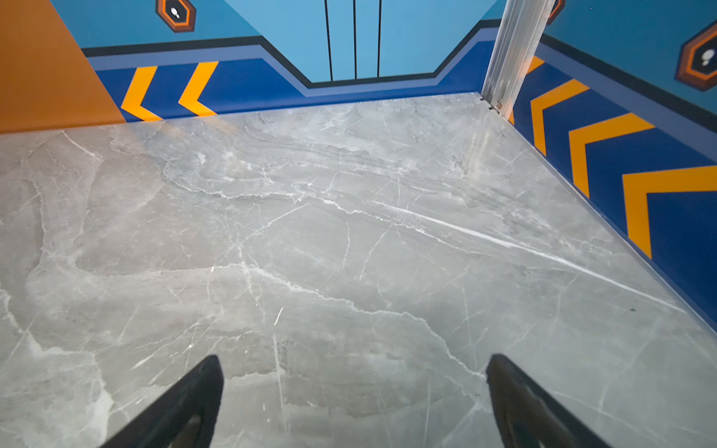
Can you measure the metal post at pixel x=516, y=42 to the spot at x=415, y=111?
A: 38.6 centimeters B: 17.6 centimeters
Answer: B: 17.6 centimeters
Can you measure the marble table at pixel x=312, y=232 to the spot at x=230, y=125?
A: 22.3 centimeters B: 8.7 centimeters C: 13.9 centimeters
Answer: A: 22.3 centimeters
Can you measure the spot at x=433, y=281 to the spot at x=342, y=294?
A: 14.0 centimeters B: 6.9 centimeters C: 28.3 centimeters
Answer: B: 6.9 centimeters
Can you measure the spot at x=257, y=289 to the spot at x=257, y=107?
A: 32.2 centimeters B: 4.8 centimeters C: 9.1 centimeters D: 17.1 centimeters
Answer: A: 32.2 centimeters
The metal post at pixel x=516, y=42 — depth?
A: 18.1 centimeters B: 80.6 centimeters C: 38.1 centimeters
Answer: C: 38.1 centimeters
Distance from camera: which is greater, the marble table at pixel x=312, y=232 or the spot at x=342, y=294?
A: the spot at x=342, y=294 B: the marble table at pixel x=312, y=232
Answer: B: the marble table at pixel x=312, y=232
